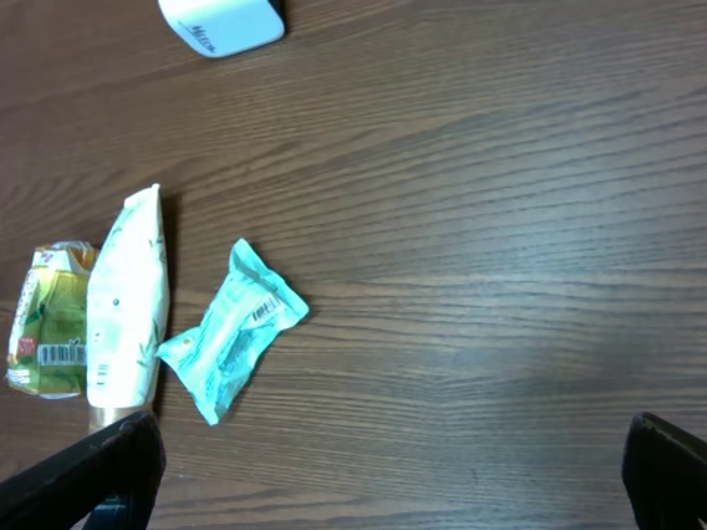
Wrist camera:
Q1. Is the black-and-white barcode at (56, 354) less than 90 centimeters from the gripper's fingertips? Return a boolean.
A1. true

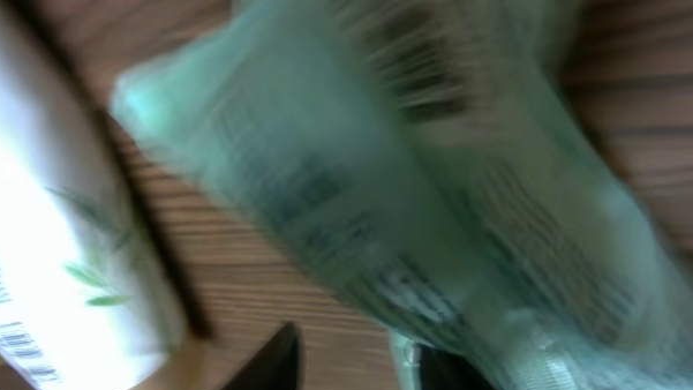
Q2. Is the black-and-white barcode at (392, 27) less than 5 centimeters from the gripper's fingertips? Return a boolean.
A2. false

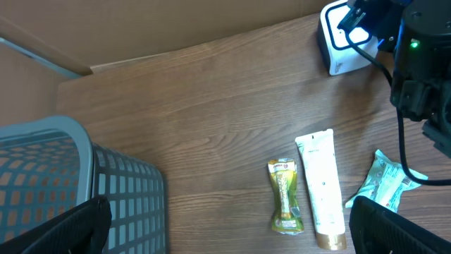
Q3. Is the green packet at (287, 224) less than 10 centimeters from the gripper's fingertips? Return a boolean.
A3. false

